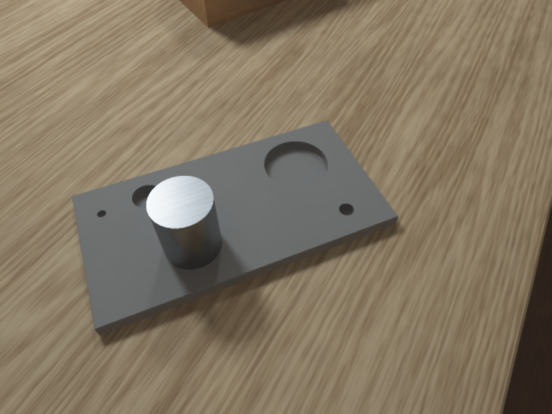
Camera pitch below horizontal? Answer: 53 deg
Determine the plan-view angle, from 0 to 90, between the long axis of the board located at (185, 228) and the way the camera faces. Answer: 67 deg
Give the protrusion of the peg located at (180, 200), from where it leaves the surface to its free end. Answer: 4.4 cm
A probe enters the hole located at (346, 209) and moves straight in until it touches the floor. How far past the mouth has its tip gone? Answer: 0.6 cm
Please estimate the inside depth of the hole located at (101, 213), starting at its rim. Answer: 0.3 cm
